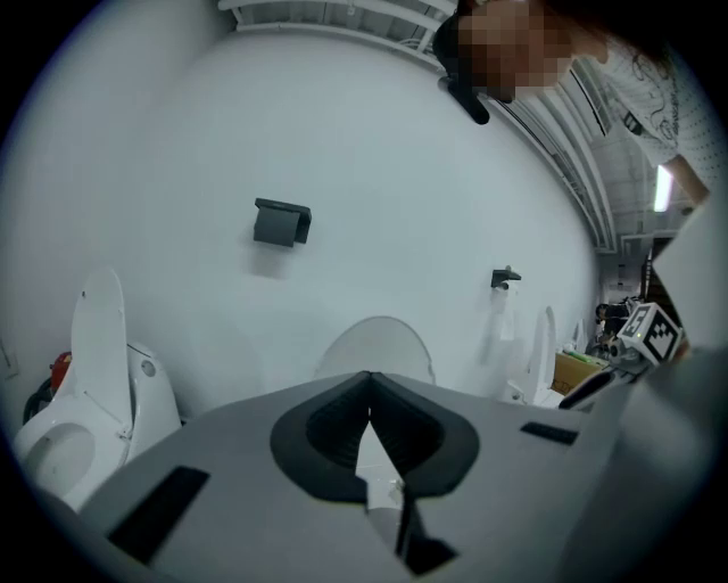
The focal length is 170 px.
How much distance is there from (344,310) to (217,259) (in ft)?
1.654

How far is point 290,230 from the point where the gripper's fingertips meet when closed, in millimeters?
493

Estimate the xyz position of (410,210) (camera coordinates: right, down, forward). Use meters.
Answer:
(0.186, -0.337, 0.673)

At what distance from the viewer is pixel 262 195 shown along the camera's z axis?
52.0 cm

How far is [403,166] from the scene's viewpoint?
2.138 feet

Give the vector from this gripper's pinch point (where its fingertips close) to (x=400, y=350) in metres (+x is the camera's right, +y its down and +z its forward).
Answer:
(0.080, 0.098, 0.302)

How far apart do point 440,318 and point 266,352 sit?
743 mm

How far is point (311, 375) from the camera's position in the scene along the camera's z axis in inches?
23.91

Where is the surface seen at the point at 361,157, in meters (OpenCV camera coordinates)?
(-0.020, -0.543, 0.601)

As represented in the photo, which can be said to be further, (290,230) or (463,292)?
(463,292)

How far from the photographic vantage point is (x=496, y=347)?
0.895m

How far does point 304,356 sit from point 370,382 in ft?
1.916

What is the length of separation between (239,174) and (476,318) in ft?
4.130

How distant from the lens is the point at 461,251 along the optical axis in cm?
76.0

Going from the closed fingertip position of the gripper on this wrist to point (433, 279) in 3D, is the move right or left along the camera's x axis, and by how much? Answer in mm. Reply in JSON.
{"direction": "right", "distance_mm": 291}

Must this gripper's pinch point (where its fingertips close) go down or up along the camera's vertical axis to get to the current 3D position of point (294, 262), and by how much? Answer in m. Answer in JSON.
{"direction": "up", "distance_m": 0.150}

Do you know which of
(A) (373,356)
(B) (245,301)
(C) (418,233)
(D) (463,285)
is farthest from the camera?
(D) (463,285)

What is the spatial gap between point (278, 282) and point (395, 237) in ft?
1.561

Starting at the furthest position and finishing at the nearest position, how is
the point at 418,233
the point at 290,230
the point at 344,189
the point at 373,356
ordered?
the point at 418,233 > the point at 344,189 > the point at 290,230 > the point at 373,356

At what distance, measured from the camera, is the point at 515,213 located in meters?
0.883

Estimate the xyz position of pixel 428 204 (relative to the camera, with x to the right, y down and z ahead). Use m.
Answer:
(0.278, -0.382, 0.695)

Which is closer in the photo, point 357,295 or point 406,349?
point 406,349

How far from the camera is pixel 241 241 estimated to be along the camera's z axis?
518 mm

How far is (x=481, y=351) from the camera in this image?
853 mm

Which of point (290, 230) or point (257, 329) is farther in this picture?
point (257, 329)

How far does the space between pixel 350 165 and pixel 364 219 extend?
0.234 meters

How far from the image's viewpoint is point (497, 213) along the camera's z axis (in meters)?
0.827
